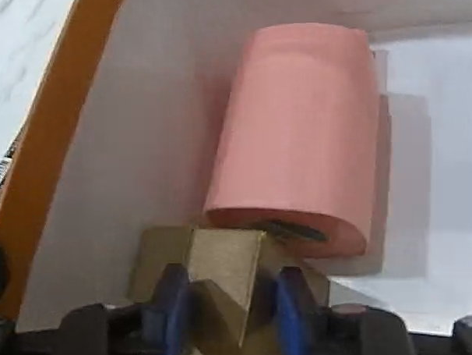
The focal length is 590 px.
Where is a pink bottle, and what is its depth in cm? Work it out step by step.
Pixel: (299, 133)
Edges: (223, 124), (378, 152)
Apparent size = sqrt((378 - 223)^2 + (152 - 124)^2) = 158 px
True size: about 5.2 cm
Distance = focal length * true size / apparent size = 590 * 5.2 / 158 = 19.4 cm
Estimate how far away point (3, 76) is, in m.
0.390
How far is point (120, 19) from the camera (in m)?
0.176
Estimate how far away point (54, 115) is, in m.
0.154
